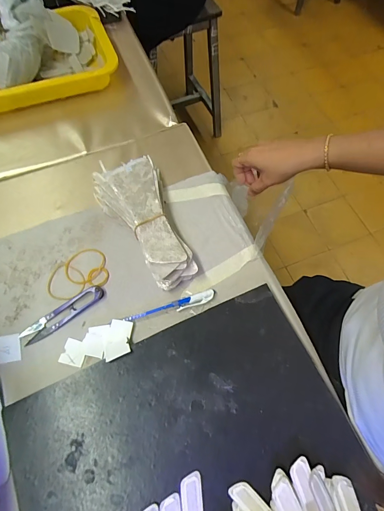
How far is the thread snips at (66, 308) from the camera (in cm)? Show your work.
Edge pixels: (25, 344), (104, 291)
Real span ≈ 11.1 cm
Span in the image = √((104 − 25)² + (344 − 291)²) = 95 px
Focal length ≈ 310 px
Distance from the camera = focal length × real span ÷ span in the image = 310 × 11.1 ÷ 95 = 36.2 cm
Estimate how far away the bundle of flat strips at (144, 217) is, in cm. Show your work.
Edge pixels: (120, 166), (172, 289)
Real span ≈ 17.0 cm
Span in the image = √((172 − 120)² + (289 − 166)²) = 134 px
Distance from the camera = focal length × real span ÷ span in the image = 310 × 17.0 ÷ 134 = 39.3 cm
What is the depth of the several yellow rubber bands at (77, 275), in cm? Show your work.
Edge pixels: (46, 285), (106, 262)
Real span ≈ 8.0 cm
Span in the image = √((106 − 46)² + (285 − 262)²) = 64 px
Distance from the camera = focal length × real span ÷ span in the image = 310 × 8.0 ÷ 64 = 38.8 cm
